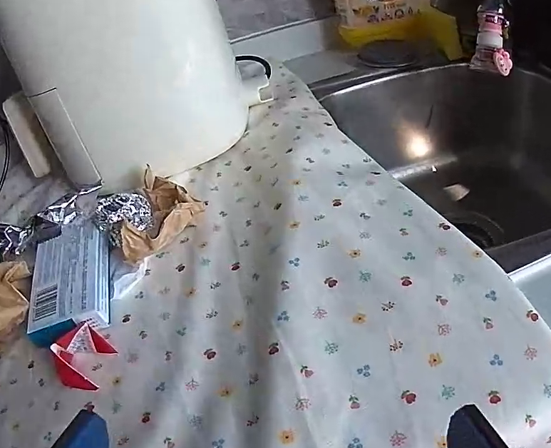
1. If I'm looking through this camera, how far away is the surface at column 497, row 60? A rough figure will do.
Approximately 39 cm
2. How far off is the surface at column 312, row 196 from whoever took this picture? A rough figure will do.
Approximately 33 cm
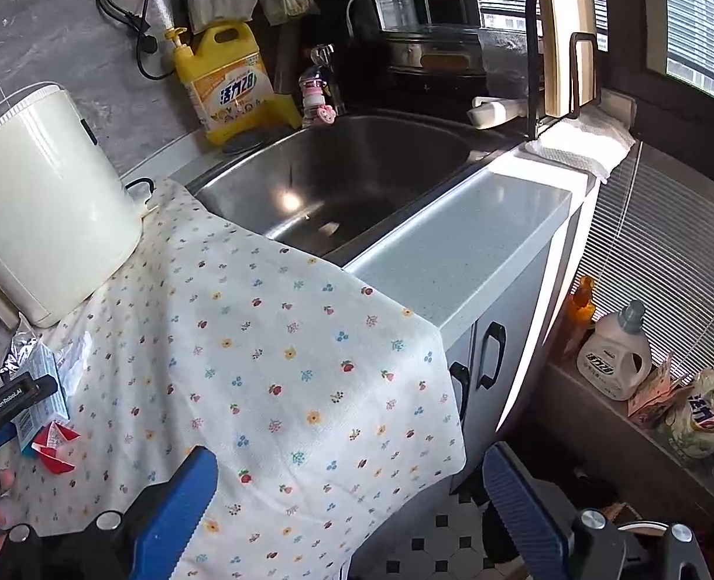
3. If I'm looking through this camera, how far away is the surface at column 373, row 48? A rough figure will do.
Approximately 46 cm
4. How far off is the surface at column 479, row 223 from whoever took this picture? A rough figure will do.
Approximately 29 cm
